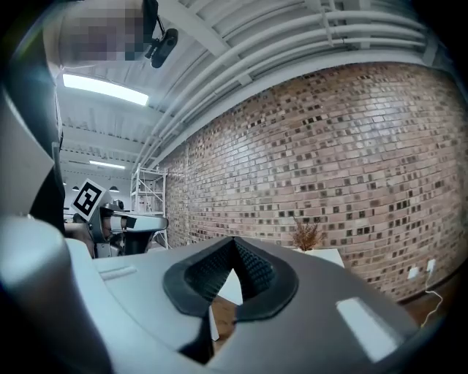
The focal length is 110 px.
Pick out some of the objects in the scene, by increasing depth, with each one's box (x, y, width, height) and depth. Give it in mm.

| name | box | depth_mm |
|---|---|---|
| dried brown plant | [291, 217, 34, 34] | 536 |
| white metal shelving rack | [130, 164, 38, 85] | 2105 |

